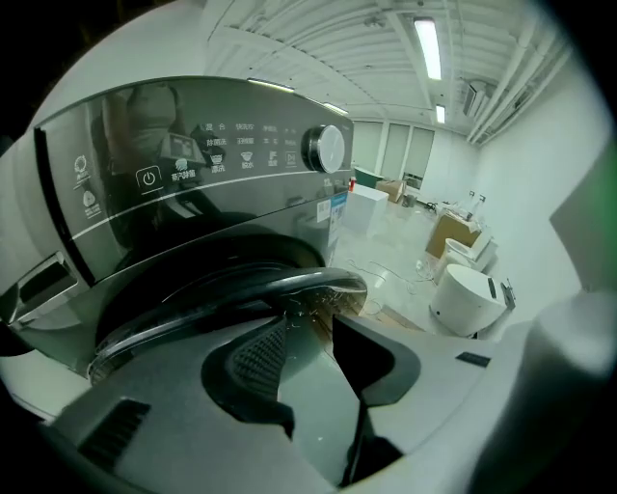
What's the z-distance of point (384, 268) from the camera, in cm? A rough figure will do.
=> ~167 cm.
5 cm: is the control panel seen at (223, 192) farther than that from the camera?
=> Yes.
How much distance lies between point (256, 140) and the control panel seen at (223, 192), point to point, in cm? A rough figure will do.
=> ~6 cm.
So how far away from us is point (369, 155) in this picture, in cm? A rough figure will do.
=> ~521 cm.
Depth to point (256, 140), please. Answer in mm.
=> ~119 mm.
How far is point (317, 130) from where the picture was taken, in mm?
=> ~164 mm.
